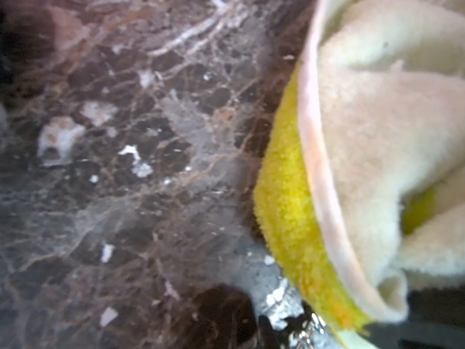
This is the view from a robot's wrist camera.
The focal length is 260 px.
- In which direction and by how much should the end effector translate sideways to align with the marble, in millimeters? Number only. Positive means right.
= -63
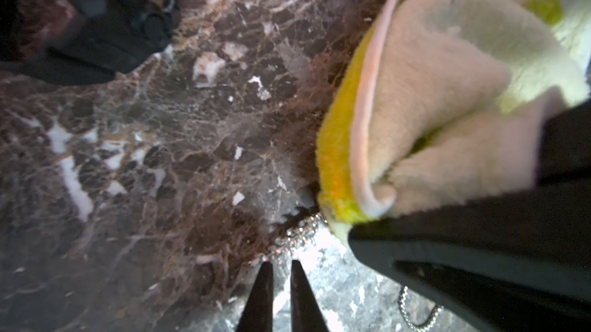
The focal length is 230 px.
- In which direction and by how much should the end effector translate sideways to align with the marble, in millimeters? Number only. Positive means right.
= -65
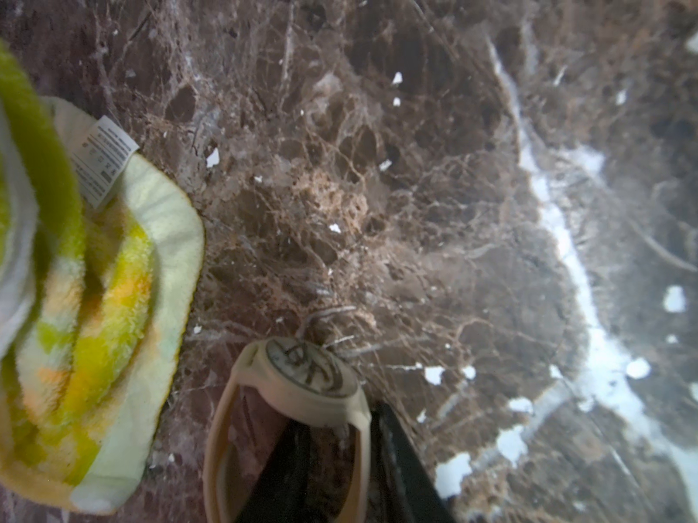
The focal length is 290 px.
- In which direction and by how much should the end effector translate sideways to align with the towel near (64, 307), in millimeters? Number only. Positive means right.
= -89
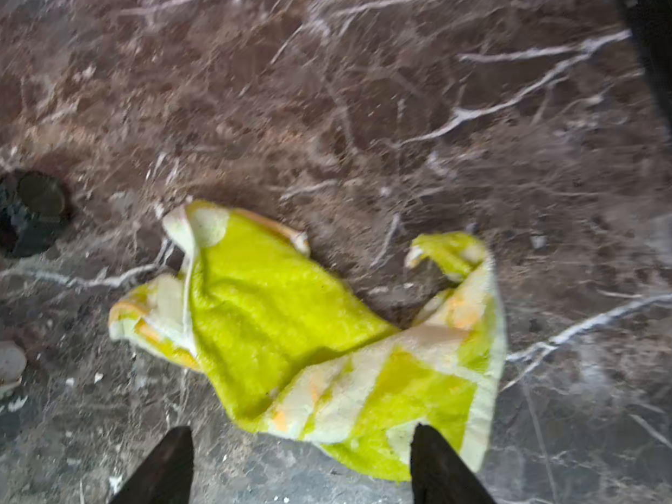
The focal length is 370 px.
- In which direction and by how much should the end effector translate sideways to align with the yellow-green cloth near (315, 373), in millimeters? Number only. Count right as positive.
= 11
